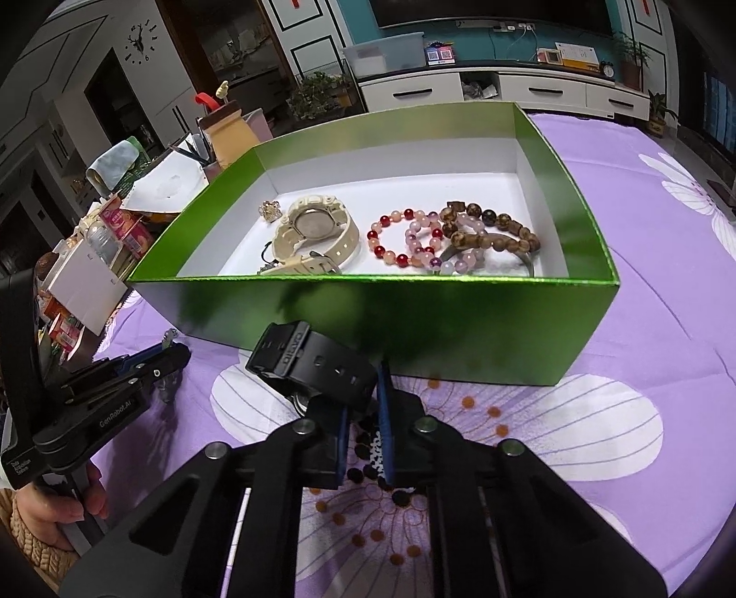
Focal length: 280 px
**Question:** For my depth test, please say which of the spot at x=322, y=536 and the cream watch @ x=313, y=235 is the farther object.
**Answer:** The cream watch @ x=313, y=235

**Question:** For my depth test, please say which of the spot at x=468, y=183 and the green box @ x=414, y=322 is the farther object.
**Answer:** The spot at x=468, y=183

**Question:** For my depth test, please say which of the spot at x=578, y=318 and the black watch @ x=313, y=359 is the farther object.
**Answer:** The black watch @ x=313, y=359

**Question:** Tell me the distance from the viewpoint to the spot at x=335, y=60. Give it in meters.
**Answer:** 1.435 meters

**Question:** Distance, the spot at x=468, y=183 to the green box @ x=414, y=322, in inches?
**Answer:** 7.4 inches

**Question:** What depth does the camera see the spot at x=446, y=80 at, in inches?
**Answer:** 48.4 inches

